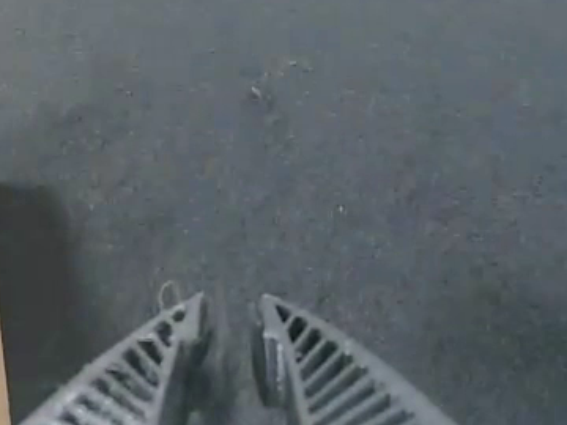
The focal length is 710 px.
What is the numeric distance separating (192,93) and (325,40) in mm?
56

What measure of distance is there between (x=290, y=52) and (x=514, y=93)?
0.086m

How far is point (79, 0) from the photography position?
12.43 inches

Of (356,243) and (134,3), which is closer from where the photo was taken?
(356,243)

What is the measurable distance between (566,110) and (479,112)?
28 millimetres

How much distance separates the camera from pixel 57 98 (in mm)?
287

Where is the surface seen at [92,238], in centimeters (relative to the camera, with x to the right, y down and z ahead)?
(-6.7, 0.9, 24.9)

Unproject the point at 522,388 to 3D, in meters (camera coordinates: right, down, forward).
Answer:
(0.066, 0.049, 0.200)

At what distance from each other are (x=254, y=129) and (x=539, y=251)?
0.107 meters

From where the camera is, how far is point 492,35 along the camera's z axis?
10.52 inches

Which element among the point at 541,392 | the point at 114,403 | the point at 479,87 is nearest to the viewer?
the point at 114,403

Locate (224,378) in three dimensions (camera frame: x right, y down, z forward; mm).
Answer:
(-17, 48, 206)

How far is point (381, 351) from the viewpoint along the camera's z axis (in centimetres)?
21.1

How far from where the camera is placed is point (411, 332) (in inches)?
8.38

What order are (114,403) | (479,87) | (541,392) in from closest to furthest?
(114,403)
(541,392)
(479,87)

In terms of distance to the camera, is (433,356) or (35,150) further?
(35,150)

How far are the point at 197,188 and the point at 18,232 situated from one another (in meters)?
0.066

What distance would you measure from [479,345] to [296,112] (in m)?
0.107

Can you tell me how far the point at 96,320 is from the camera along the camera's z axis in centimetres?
23.2

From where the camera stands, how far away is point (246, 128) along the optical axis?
0.862ft

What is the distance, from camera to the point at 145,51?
0.293 meters

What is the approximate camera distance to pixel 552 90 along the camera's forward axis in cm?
25.0

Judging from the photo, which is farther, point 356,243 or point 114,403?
point 356,243
